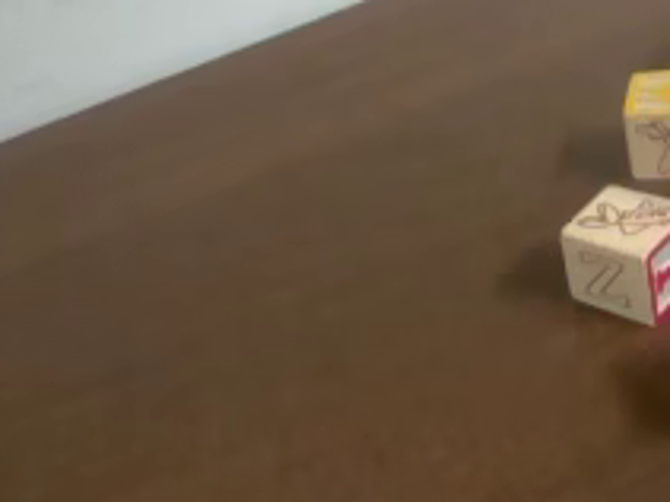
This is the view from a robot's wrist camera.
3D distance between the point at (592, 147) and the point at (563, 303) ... 10 centimeters
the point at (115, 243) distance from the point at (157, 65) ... 17 centimeters
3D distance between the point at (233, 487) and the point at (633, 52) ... 29 centimeters
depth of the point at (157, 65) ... 62 centimeters
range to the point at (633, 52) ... 50 centimeters
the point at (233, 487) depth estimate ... 34 centimeters
